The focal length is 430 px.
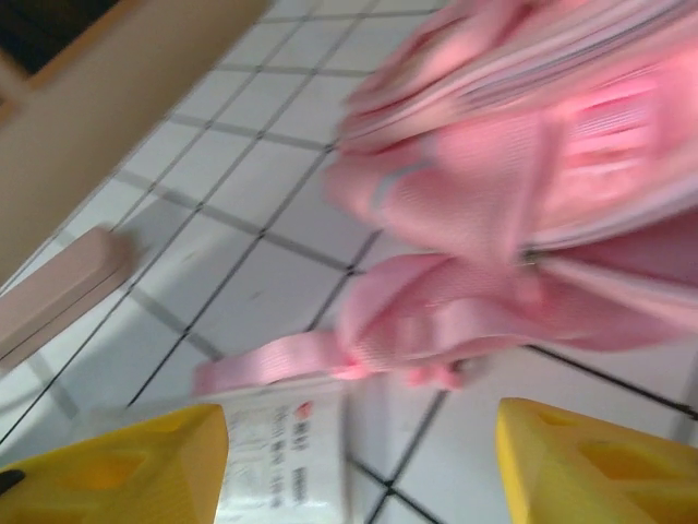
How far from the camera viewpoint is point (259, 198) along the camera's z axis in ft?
1.292

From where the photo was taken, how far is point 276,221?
14.43 inches

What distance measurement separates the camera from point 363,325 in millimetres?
231

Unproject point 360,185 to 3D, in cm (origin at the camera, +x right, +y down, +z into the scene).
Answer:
(0.7, -4.8, 25.5)

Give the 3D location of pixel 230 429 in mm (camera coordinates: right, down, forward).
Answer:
(-73, 101, 266)

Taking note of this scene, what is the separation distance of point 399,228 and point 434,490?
13.3 cm

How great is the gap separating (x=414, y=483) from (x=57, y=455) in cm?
18.3

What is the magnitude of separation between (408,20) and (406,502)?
0.458 m

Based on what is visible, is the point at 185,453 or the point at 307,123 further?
the point at 307,123

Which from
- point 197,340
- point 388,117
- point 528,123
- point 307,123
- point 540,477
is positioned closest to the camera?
point 540,477

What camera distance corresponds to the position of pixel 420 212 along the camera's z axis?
0.733ft

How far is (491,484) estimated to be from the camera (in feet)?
0.661

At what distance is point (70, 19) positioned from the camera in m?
0.533

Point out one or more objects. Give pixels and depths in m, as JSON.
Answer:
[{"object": "strap", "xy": [273, 364], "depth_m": 0.284}, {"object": "tiles", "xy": [262, 197], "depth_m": 0.392}]

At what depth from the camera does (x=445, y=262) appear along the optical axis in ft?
0.748

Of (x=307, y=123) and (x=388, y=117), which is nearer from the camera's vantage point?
(x=388, y=117)

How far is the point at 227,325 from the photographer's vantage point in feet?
1.057

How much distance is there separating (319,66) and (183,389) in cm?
36.9
